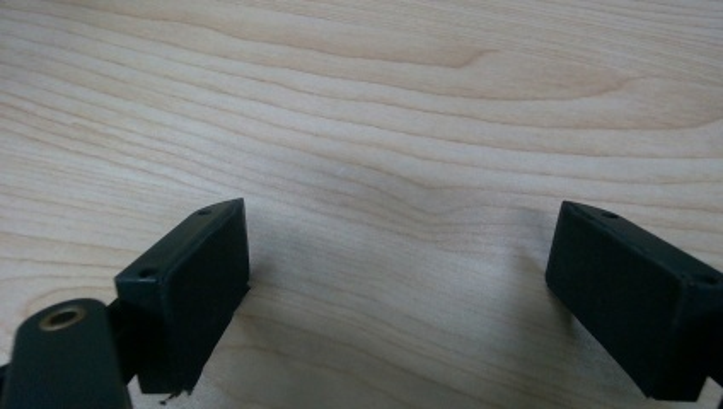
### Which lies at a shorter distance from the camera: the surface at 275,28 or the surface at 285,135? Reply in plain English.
Should be the surface at 285,135.

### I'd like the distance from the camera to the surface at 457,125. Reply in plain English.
Approximately 125 mm.

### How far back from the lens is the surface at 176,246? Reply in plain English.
67 mm or so.

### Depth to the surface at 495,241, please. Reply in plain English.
Roughly 105 mm.

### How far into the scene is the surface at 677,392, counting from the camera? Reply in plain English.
Somewhere near 62 mm.

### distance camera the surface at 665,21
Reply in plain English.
The depth is 148 mm.

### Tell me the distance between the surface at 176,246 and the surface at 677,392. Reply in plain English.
About 90 mm, straight-line.

